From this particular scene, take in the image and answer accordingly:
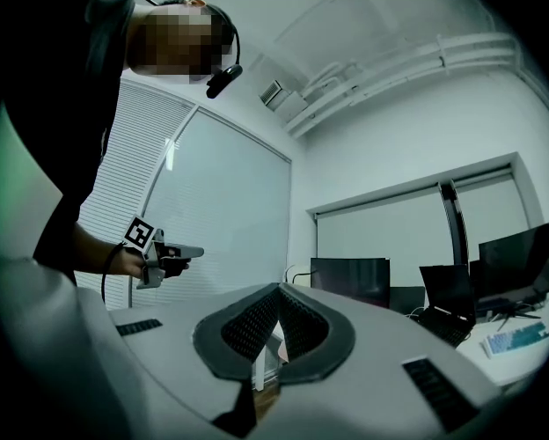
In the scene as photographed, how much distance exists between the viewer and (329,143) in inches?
58.64

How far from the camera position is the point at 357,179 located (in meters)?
1.107

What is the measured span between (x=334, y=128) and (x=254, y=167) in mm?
1250

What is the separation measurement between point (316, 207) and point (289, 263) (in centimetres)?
68.1

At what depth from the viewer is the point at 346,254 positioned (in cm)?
118.4

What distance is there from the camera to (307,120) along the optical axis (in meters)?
1.454

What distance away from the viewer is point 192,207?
2.663ft

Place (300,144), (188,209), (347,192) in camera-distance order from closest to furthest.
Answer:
(188,209), (347,192), (300,144)

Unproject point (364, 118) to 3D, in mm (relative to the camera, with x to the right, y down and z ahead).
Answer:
(1042, -1185, 1122)

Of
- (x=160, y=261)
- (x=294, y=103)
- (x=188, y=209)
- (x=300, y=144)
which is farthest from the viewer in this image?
(x=300, y=144)

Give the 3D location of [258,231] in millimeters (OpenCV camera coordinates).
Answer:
(-136, 92, 1101)

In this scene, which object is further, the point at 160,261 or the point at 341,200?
the point at 341,200

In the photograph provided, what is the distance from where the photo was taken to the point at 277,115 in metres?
1.556

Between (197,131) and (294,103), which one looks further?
(294,103)

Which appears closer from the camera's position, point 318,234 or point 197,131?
point 197,131

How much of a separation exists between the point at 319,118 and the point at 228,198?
1438 millimetres

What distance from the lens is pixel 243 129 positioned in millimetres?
1144

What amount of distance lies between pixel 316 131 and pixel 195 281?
230.1 cm

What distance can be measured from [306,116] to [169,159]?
59.20 inches

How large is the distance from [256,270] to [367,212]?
1.135 meters

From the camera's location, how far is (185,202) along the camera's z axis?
0.787 m

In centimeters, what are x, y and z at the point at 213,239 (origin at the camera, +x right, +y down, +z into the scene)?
(-41.9, 13.6, 86.2)

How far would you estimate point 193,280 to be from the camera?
2.385ft
